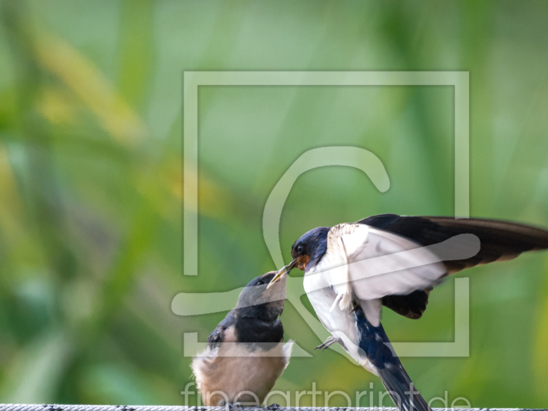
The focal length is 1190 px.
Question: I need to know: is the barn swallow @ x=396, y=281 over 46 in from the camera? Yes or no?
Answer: no

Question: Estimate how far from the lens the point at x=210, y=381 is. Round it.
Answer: about 86 cm

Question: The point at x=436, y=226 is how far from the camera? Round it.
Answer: about 68 cm

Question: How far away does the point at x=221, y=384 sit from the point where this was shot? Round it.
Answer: about 86 cm

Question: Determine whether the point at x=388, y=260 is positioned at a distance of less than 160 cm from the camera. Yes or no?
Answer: yes

